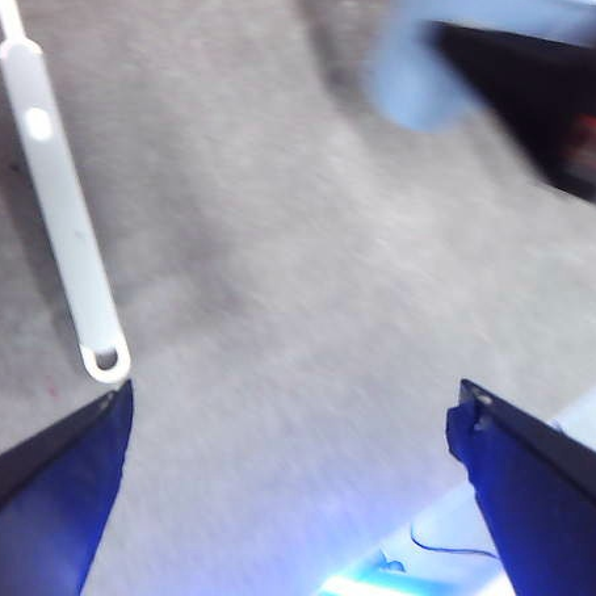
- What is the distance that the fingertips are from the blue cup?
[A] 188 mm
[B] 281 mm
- A
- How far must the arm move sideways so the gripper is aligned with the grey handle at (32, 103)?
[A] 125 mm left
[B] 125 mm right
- A
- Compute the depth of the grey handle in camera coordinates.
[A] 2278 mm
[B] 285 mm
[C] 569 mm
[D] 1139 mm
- B
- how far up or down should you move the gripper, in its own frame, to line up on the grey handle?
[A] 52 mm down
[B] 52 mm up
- B
